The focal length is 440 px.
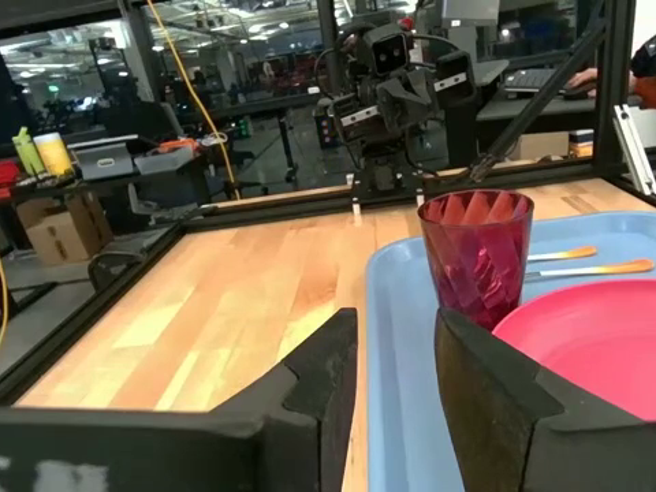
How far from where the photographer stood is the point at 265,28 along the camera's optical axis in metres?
3.312

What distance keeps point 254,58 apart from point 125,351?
10.847ft

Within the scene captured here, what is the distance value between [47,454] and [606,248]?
575mm

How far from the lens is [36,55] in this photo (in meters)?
3.377

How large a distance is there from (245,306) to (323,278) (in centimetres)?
10.2

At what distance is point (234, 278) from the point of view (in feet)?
2.000

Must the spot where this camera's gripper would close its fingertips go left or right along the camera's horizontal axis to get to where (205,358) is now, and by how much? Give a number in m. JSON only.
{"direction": "left", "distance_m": 0.137}

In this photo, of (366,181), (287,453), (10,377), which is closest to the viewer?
(287,453)

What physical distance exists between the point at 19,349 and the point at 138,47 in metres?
2.142

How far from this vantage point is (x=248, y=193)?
3.679m

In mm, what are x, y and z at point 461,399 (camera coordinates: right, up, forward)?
(26, -30, 83)

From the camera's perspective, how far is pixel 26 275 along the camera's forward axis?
337.5 cm

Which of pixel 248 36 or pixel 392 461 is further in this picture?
pixel 248 36

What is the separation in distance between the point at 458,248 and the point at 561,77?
20.31 inches

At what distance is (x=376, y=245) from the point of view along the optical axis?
0.627 meters

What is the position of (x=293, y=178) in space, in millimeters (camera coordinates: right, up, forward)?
(-281, 554, 3665)

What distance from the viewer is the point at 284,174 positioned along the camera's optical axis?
367.1cm

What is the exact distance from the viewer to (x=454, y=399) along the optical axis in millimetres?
87

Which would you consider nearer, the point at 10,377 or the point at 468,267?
the point at 468,267

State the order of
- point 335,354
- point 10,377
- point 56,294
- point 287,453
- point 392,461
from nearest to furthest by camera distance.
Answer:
point 287,453 < point 335,354 < point 392,461 < point 10,377 < point 56,294

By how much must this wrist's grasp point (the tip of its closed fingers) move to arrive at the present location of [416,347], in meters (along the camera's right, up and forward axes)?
(0.064, -0.073, 0.289)

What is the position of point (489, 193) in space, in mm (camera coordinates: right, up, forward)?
(144, 47, 384)

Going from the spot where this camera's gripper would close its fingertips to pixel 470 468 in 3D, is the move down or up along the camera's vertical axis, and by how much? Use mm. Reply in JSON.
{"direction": "down", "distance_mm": 20}

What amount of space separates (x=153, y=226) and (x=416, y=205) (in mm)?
3202

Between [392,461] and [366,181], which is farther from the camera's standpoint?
[366,181]

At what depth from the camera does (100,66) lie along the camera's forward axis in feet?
11.198

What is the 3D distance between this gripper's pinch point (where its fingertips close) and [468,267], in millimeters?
252
